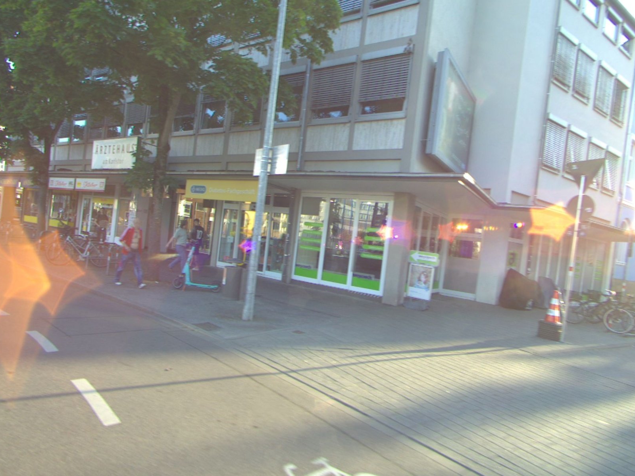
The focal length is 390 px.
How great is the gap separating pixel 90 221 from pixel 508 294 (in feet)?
64.5

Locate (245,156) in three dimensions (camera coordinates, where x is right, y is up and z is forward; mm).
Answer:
(-2622, 2851, 14294)

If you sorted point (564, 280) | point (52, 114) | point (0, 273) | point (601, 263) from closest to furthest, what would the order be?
point (0, 273)
point (52, 114)
point (564, 280)
point (601, 263)

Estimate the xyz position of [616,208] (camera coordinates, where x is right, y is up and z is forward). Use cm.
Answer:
(1392, 133, 1887)

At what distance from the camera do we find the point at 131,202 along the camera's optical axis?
17970mm

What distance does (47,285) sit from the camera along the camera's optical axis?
8414 mm

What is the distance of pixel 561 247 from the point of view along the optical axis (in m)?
16.2

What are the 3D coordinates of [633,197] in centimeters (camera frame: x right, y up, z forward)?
(1568, 191, 2016)

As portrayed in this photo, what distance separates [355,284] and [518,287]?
18.9ft

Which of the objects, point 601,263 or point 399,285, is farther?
point 601,263

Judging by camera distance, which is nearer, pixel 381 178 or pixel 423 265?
pixel 381 178

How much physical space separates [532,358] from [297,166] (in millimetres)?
8564

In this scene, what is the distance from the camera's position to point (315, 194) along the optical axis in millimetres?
12548

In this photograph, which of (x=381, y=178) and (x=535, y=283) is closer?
(x=381, y=178)

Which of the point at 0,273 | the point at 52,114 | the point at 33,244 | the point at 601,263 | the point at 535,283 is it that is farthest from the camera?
the point at 601,263

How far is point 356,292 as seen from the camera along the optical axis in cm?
1157

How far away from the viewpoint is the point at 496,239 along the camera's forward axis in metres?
13.7

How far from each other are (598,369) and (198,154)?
46.5 ft

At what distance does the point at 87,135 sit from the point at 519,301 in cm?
2170

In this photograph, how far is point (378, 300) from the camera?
11179mm

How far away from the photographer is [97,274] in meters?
10.3

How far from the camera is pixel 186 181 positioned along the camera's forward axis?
14071 mm

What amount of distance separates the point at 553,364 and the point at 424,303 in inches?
189
